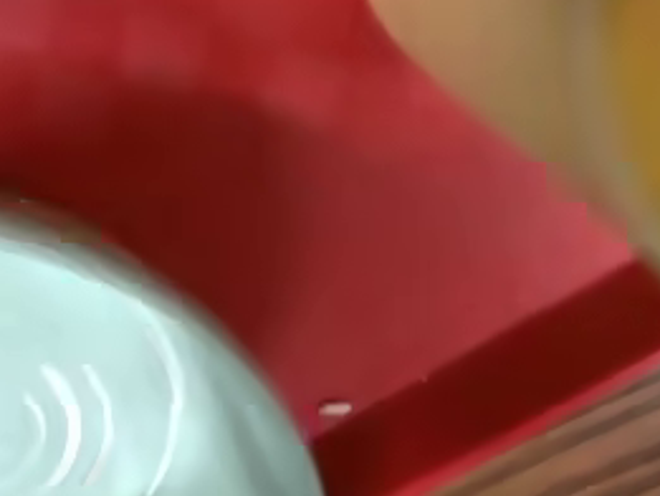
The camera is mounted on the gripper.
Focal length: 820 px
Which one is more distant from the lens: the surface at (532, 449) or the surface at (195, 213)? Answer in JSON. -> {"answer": "surface at (532, 449)"}
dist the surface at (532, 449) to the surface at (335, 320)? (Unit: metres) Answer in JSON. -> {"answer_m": 0.061}
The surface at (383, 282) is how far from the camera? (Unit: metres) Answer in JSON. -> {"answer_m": 0.160}
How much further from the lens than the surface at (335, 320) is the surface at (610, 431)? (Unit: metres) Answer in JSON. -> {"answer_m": 0.032}
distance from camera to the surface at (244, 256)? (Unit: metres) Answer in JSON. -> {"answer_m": 0.151}
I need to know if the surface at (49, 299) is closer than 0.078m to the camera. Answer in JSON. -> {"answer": false}
